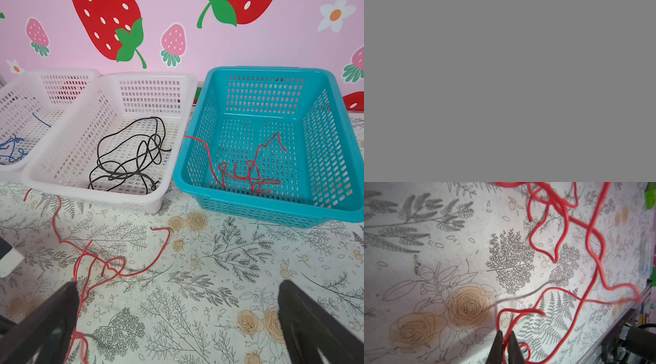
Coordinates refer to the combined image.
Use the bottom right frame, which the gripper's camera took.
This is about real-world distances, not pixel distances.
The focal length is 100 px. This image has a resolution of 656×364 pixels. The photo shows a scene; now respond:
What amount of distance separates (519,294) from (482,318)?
4.6 centimetres

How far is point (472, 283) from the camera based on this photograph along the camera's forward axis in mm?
90

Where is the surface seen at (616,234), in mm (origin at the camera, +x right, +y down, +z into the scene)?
(223, -80, 207)

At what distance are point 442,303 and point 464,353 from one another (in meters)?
0.05

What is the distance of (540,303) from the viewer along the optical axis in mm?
131

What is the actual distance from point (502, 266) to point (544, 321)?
94 millimetres

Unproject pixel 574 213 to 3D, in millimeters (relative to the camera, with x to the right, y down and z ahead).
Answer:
(94, -81, 141)

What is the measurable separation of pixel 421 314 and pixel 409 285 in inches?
0.83

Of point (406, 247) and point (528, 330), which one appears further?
point (528, 330)

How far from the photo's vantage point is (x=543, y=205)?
0.377 feet

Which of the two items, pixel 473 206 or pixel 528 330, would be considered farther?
pixel 528 330

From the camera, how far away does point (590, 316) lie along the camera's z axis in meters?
0.20

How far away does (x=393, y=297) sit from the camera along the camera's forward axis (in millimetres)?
68

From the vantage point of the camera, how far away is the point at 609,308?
0.24m

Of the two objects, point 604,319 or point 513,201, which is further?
point 604,319

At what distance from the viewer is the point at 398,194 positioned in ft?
0.21

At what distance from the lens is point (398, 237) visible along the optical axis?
0.216ft

